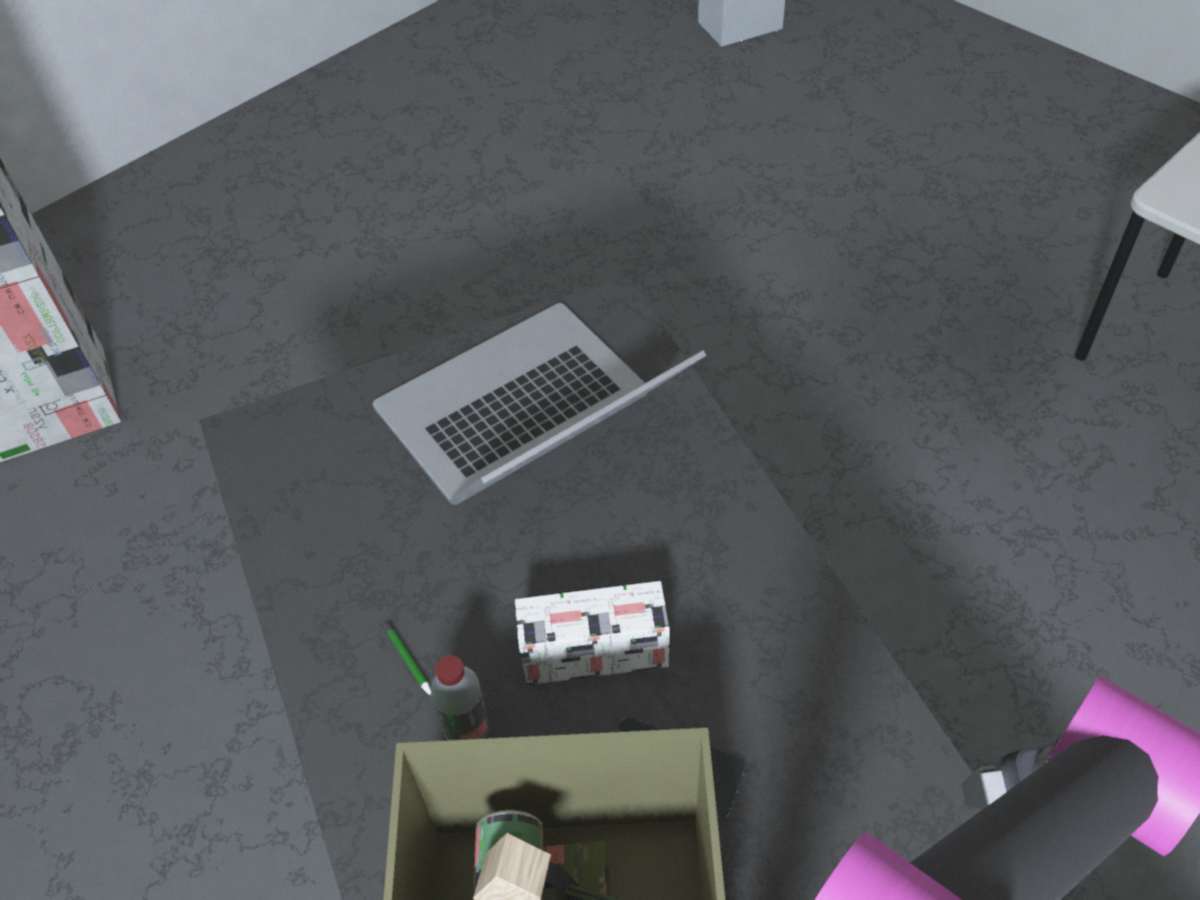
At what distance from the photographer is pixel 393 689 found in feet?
4.55

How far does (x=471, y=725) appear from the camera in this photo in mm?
1296

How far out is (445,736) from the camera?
1.34 m

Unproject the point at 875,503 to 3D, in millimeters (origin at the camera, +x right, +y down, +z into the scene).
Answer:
(586, 114, 2449)

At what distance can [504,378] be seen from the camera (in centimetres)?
168.4

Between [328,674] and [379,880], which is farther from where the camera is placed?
[328,674]

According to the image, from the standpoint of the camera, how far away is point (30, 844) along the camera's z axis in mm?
2056

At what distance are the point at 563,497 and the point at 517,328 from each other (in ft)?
1.05

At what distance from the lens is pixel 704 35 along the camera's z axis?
3.59 metres

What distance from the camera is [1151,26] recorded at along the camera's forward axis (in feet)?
10.67

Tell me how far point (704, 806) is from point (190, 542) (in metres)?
1.67

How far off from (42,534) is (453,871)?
5.396 feet

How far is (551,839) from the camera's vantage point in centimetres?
126.3

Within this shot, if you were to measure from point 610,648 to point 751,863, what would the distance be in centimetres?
28.1

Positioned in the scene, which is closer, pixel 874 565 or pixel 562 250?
pixel 874 565

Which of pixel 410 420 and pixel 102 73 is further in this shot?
pixel 102 73

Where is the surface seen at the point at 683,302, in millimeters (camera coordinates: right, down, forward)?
(207, -366, 2854)

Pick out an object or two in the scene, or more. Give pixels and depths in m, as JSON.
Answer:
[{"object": "laptop", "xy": [511, 401], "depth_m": 1.654}, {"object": "pen", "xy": [407, 657], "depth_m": 1.404}]
